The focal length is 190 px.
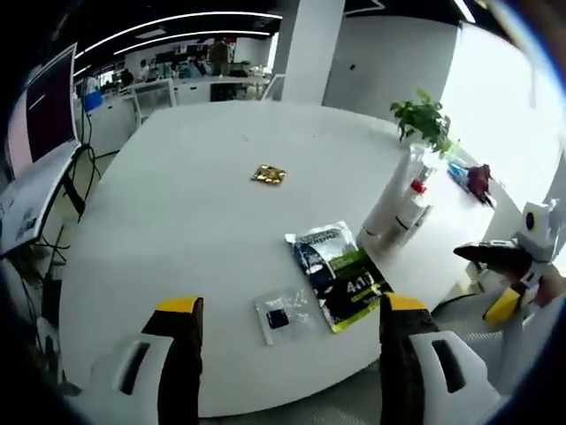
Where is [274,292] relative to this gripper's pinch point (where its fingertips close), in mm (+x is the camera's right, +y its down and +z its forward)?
(-14, 51, 99)

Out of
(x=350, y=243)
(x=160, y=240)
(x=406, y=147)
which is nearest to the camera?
(x=160, y=240)

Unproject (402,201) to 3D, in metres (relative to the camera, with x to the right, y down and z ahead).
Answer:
(0.159, -0.015, 0.223)

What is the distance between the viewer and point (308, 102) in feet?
8.615

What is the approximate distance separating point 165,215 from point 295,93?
285.9cm

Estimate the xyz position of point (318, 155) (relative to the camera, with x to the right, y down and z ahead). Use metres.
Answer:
(0.091, -0.163, 0.517)

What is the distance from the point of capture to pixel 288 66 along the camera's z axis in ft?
6.893

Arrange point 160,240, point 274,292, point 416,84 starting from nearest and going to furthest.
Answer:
1. point 274,292
2. point 160,240
3. point 416,84

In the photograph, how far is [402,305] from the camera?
76 millimetres

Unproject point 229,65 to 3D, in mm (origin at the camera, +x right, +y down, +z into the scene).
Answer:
(-993, -2514, 2386)

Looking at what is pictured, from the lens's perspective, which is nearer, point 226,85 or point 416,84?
point 416,84

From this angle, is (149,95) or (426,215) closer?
(426,215)

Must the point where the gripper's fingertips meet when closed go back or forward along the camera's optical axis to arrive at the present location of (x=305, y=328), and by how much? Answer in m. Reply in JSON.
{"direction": "forward", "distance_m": 0.069}

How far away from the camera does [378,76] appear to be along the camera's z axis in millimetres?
2104

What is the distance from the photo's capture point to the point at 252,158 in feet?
1.471

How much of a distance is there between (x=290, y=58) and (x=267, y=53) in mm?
2390

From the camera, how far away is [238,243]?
0.882 feet

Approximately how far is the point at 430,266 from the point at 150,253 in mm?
499

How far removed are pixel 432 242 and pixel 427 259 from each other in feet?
0.229

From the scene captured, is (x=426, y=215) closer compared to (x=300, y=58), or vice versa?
(x=426, y=215)

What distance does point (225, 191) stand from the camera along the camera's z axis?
1.137 ft

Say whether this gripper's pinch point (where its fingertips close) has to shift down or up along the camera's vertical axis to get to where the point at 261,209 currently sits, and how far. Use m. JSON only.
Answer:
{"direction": "up", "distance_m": 0.056}

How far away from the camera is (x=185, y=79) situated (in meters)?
2.012

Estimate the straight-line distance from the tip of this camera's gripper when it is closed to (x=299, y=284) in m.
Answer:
0.122

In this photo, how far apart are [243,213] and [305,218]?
0.351 feet

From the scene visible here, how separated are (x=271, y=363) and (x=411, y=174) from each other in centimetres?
29.1

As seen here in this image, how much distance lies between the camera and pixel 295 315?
0.205 metres
